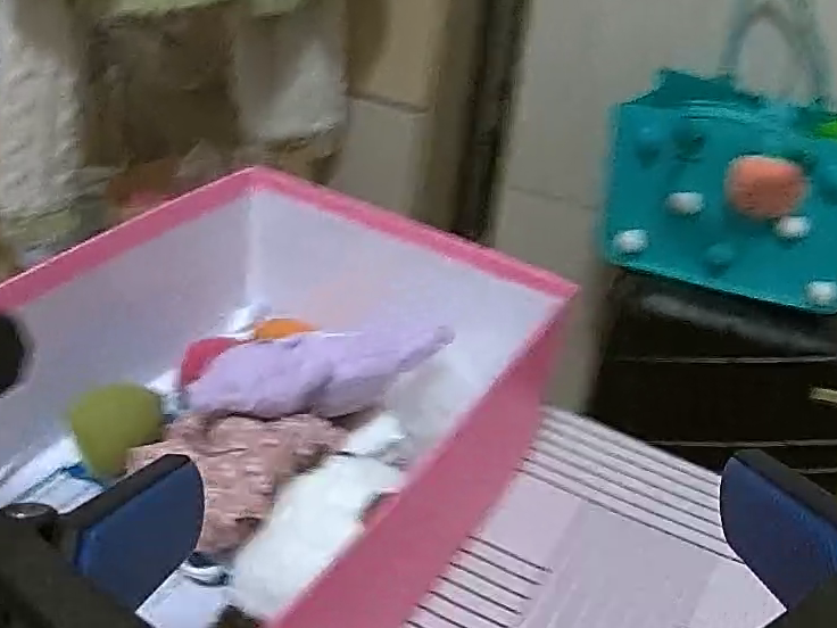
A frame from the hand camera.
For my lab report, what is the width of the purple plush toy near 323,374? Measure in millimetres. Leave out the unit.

36

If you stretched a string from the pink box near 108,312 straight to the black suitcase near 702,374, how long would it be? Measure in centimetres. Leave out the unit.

68.2

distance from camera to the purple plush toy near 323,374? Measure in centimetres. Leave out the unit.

35.1

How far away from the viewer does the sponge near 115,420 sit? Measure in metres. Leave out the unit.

0.353

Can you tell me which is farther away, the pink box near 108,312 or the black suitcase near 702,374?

black suitcase

